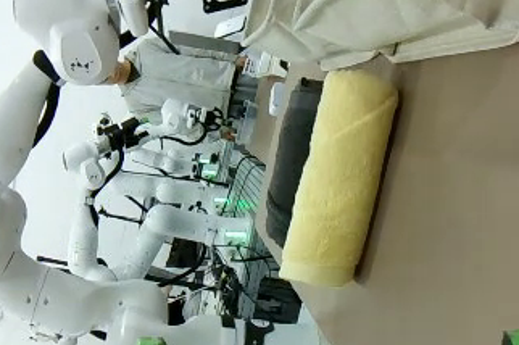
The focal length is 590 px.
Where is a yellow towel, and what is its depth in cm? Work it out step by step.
Location: (334, 203)
Edges: (314, 284), (366, 73)
Size in pixels = sqrt((366 - 314)^2 + (284 - 73)^2) = 217 px
Physical size: about 21.1 cm
Distance = focal length * physical size / size in pixels = 590 * 21.1 / 217 = 57.4 cm
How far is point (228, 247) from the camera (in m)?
2.199
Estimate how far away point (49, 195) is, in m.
4.282
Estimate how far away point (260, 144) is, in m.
2.477
